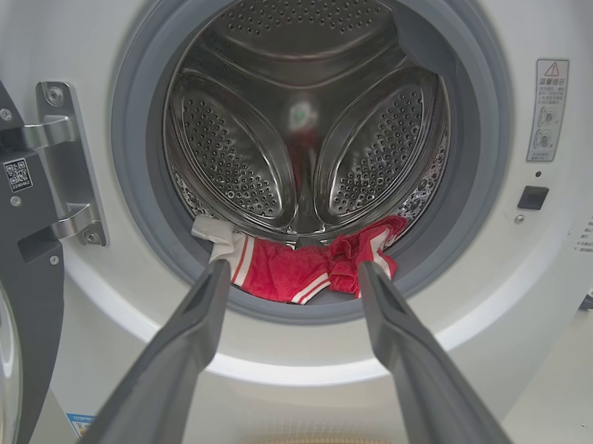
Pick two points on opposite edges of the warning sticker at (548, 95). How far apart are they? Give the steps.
Real size ≈ 7.8 cm
Edges: (542, 162), (553, 58)
Size in the image = √((553 - 542)² + (162 - 58)²) = 105 px
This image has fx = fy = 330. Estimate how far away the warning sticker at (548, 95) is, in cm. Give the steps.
Distance from the camera = focal length × real size / size in the image = 330 × 7.8 / 105 = 24.5 cm
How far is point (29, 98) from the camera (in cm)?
22.8
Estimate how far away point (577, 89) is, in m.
0.23
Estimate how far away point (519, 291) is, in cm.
31.4
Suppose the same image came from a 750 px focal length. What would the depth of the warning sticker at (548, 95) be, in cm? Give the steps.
Distance from the camera = focal length × real size / size in the image = 750 × 7.8 / 105 = 55.7 cm
